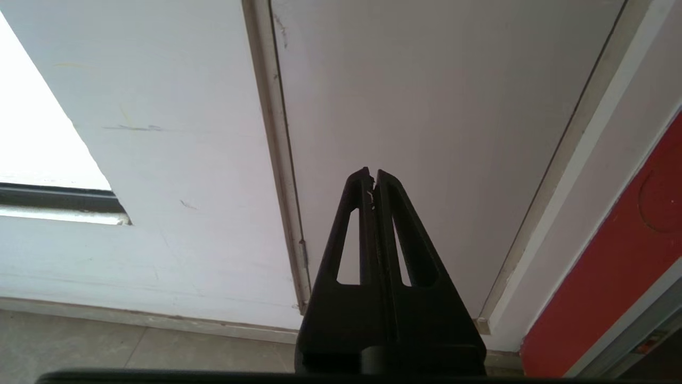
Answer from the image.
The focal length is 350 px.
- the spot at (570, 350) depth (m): 0.746
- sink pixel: not in this picture
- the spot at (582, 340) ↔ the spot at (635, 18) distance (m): 0.600
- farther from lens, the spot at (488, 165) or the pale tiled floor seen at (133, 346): pale tiled floor seen at (133, 346)
